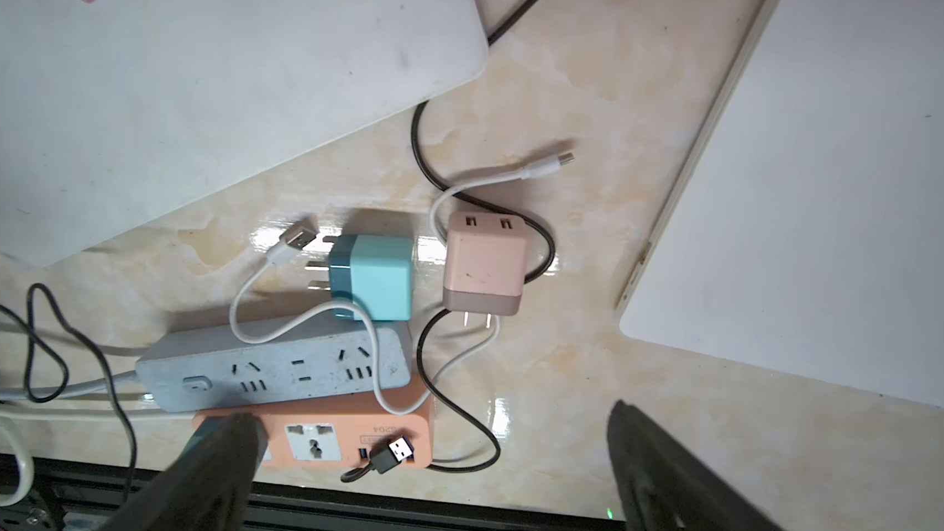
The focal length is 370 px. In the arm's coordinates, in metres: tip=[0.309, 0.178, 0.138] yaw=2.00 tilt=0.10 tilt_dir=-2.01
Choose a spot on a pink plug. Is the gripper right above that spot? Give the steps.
Pink plug: pixel (482, 261)
Going straight down, the gripper lands at: (448, 247)
Error right in the picture ≈ 0.019 m
Error up in the picture ≈ -0.007 m
Picture right, in the arm's axes = (cos(yaw), sin(yaw)) = (cos(2.00), sin(2.00)) = (-0.416, 0.909)
Picture up, in the arm's axes = (-sin(yaw), cos(yaw)) = (-0.909, -0.416)
Move = error right · picture right + error up · picture up = 0.019 · (-0.416, 0.909) + (-0.007) · (-0.909, -0.416) = (-0.002, 0.020) m
Target = tip + move = (0.309, 0.178) + (-0.002, 0.020) = (0.307, 0.198) m
Length of the move = √((-0.002)² + 0.020²) = 0.02010 m
Lined up (within 0.02 m)? 0.02010 ≥ 0.02, so no
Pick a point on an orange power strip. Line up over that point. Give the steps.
Orange power strip: pixel (349, 416)
Going straight down, the gripper lands at: (448, 247)
Error right in the picture ≈ -0.060 m
Error up in the picture ≈ -0.114 m
Picture right, in the arm's axes = (cos(yaw), sin(yaw)) = (cos(2.00), sin(2.00)) = (-0.416, 0.909)
Picture up, in the arm's axes = (-sin(yaw), cos(yaw)) = (-0.909, -0.416)
Move = error right · picture right + error up · picture up = -0.060 · (-0.416, 0.909) + (-0.114) · (-0.909, -0.416) = (0.129, -0.007) m
Target = tip + move = (0.309, 0.178) + (0.129, -0.007) = (0.438, 0.171) m
Length of the move = √(0.129² + (-0.007)²) = 0.129 m
Lined up before moving (within 0.02 m)? 0.129 ≥ 0.02, so no
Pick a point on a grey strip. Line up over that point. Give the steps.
Grey strip: pixel (281, 366)
Going straight down, the gripper lands at: (448, 247)
Error right in the picture ≈ -0.101 m
Error up in the picture ≈ -0.081 m
Picture right, in the arm's axes = (cos(yaw), sin(yaw)) = (cos(2.00), sin(2.00)) = (-0.416, 0.909)
Picture up, in the arm's axes = (-sin(yaw), cos(yaw)) = (-0.909, -0.416)
Move = error right · picture right + error up · picture up = -0.101 · (-0.416, 0.909) + (-0.081) · (-0.909, -0.416) = (0.116, -0.058) m
Target = tip + move = (0.309, 0.178) + (0.116, -0.058) = (0.425, 0.120) m
Length of the move = √(0.116² + (-0.058)²) = 0.130 m
Lined up before moving (within 0.02 m)? 0.130 ≥ 0.02, so no
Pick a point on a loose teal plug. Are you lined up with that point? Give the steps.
Loose teal plug: pixel (372, 277)
Going straight down, the gripper lands at: (448, 247)
Error right in the picture ≈ -0.041 m
Error up in the picture ≈ -0.019 m
Picture right, in the arm's axes = (cos(yaw), sin(yaw)) = (cos(2.00), sin(2.00)) = (-0.416, 0.909)
Picture up, in the arm's axes = (-sin(yaw), cos(yaw)) = (-0.909, -0.416)
Move = error right · picture right + error up · picture up = -0.041 · (-0.416, 0.909) + (-0.019) · (-0.909, -0.416) = (0.034, -0.029) m
Target = tip + move = (0.309, 0.178) + (0.034, -0.029) = (0.343, 0.149) m
Length of the move = √(0.034² + (-0.029)²) = 0.045 m
Lined up (within 0.02 m)? 0.045 ≥ 0.02, so no
